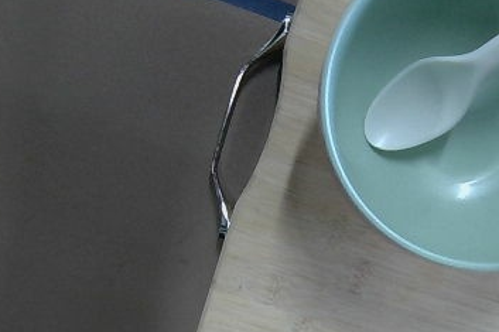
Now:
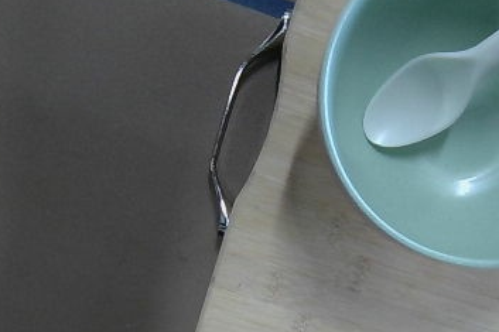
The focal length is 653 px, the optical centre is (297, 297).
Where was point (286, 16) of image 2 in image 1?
[287, 19]
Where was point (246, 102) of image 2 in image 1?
[247, 105]
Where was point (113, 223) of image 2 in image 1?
[114, 226]
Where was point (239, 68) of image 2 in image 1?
[240, 71]
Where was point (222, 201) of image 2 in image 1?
[223, 203]
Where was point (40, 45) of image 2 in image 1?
[41, 48]
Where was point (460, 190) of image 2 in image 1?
[460, 193]
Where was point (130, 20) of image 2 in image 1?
[132, 23]
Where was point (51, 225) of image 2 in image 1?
[52, 227]
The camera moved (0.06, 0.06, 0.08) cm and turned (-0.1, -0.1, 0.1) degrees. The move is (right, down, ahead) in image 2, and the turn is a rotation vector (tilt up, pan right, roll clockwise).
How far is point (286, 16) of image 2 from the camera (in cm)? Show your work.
Match in image 1: (287, 19)
Lens distortion: small
Without the rotation = (287, 19) rotated by (0.1, 0.1, -0.1) degrees = (288, 18)
Disparity in x = 288 - 286 = 2 px, too small to triangulate
Estimated depth ≈ 32.3 cm
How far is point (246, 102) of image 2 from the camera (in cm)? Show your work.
Match in image 1: (247, 105)
Lens distortion: small
Without the rotation = (247, 105) rotated by (0.1, 0.1, -0.1) degrees = (248, 104)
Disparity in x = 248 - 246 = 2 px, too small to triangulate
Estimated depth ≈ 33.2 cm
